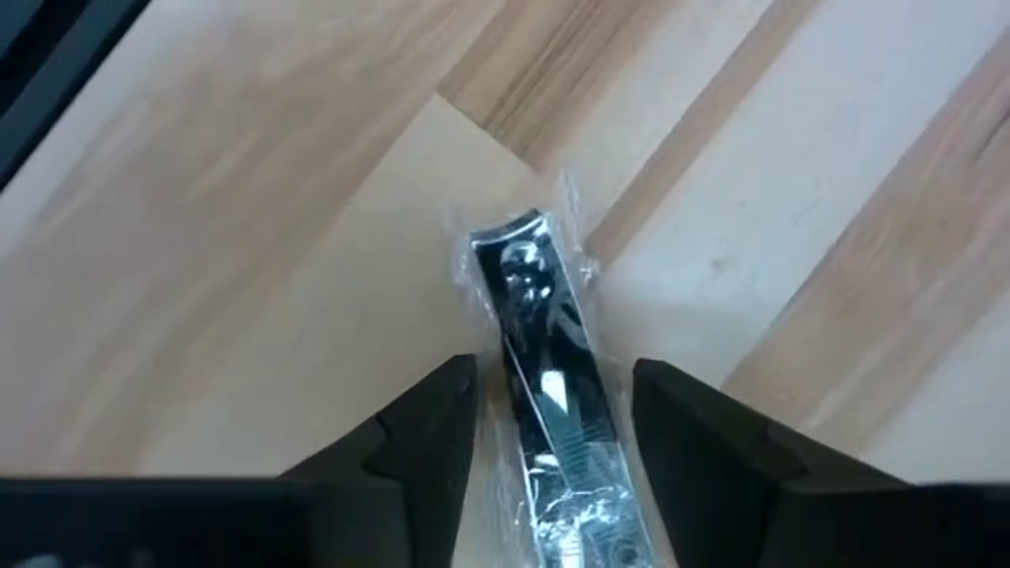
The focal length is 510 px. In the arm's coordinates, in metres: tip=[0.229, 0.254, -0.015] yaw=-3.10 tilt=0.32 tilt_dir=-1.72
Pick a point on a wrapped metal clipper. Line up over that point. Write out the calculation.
Wrapped metal clipper: at (542, 379)
Going straight down, the gripper lands at: (554, 373)
Offset right in the image ≈ -0.004 m
Offset up in the image ≈ 0.000 m
Image right, in the arm's axes = (cos(yaw), sin(yaw)) = (cos(-3.10), sin(-3.10)) = (-0.999, -0.042)
Image up, in the arm's axes = (-sin(yaw), cos(yaw)) = (0.042, -0.999)
Move = offset right * image right + offset up * image up = -0.004 * (-0.999, -0.042) + 0.000 * (0.042, -0.999) = (0.004, 0.000) m
Target = tip + move = (0.229, 0.254) + (0.004, 0.000) = (0.233, 0.254) m
Distance to move = sqrt(0.004^2 + 0.000^2) = 0.004 m
Lined up already (within 0.02 m)? 0.004 < 0.02, so yes
